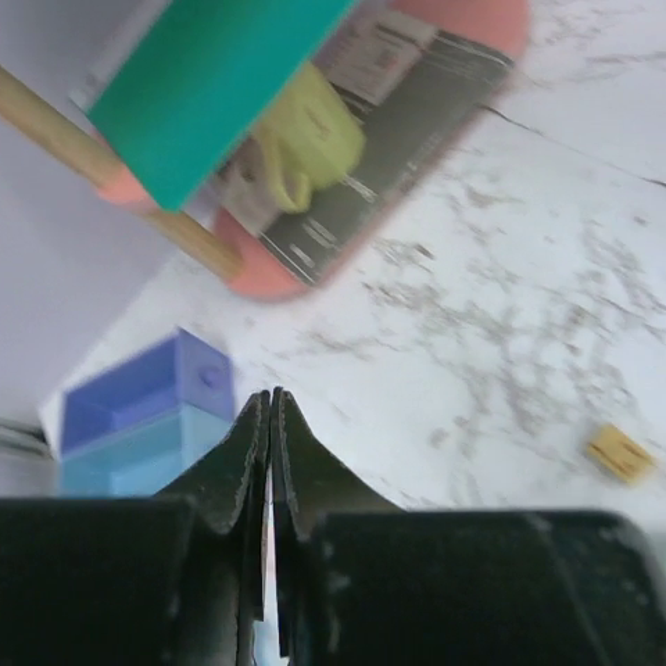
The yellow cube is positioned to the gripper's right.
The camera depth at the yellow cube is 13.1 in.
